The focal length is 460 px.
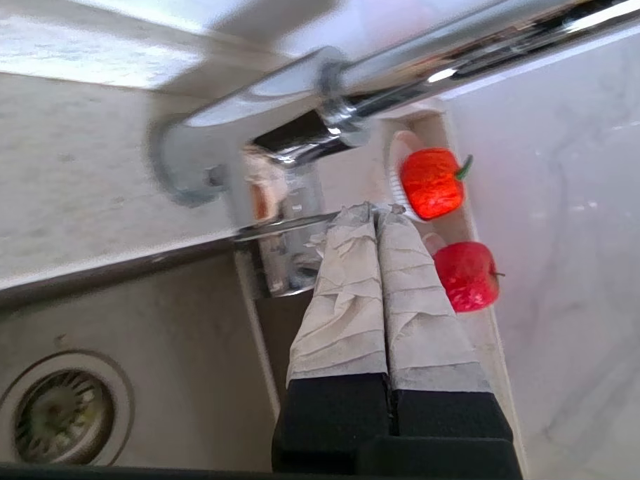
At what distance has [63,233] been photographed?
19.6cm

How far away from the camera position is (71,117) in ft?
0.681

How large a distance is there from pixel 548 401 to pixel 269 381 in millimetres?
344

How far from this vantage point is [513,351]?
0.566m

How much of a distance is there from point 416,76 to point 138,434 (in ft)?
1.286

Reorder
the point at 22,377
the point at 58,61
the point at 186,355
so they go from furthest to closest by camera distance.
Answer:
the point at 186,355, the point at 22,377, the point at 58,61

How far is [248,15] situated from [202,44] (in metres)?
0.029

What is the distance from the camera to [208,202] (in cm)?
26.5

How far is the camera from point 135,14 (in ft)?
0.710

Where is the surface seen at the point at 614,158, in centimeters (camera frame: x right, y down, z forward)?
(31.4, -8.7, 47.7)

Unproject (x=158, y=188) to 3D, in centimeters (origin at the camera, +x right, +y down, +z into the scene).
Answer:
(-8.4, -2.7, 23.9)

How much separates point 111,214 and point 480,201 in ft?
1.500

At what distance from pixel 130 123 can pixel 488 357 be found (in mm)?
497

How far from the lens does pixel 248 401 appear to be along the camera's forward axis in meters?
0.532

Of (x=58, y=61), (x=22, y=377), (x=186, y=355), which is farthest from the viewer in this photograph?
(x=186, y=355)

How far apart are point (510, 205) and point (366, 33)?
317mm

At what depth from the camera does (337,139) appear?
0.729 feet

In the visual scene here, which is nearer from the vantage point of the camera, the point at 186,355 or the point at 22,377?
the point at 22,377

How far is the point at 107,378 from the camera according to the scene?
404 mm

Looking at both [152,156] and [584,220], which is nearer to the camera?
[152,156]

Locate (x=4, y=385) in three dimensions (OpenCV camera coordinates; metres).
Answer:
(-0.234, 0.108, 0.340)

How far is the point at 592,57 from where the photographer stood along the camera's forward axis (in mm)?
475

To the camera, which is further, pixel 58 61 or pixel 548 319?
pixel 548 319
